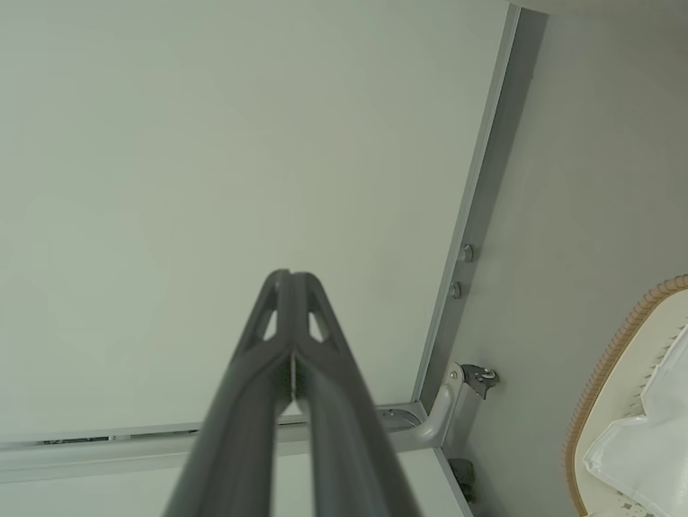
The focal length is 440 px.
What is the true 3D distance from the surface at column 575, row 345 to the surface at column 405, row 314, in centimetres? 31.1cm.
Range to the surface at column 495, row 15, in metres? 0.644m.
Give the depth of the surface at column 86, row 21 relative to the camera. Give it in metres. 0.506m.
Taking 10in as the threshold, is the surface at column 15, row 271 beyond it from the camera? Yes.
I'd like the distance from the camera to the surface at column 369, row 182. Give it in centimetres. 73.6cm.
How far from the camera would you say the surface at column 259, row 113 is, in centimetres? 63.3cm.
